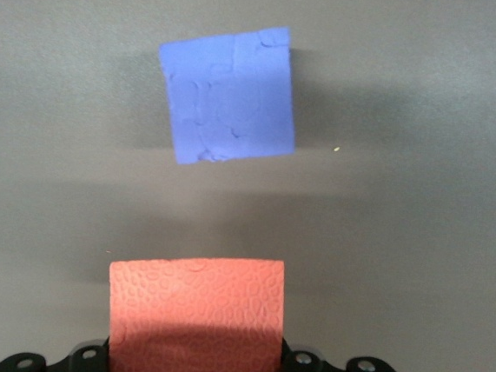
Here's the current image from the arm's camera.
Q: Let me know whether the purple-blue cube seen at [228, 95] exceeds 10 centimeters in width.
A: nope
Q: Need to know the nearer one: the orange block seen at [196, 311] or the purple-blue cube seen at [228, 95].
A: The orange block is the nearer one.
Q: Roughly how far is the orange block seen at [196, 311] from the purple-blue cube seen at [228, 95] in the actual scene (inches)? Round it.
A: Roughly 4 inches.
